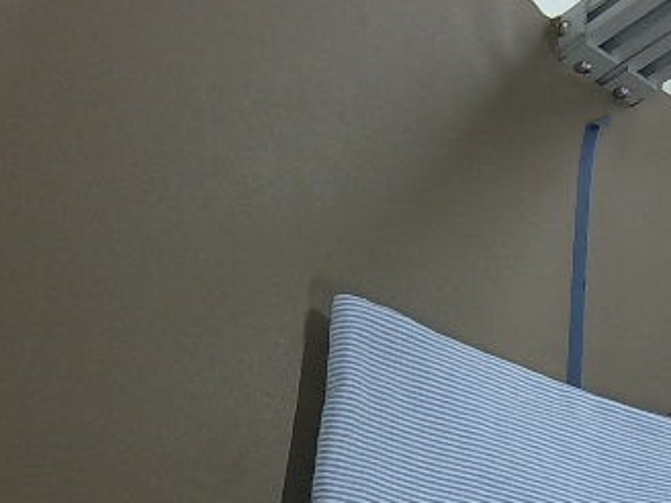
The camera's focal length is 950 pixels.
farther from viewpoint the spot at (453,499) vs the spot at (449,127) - the spot at (449,127)
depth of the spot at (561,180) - 524mm
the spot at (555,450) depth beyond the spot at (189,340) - 75mm
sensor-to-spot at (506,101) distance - 521mm
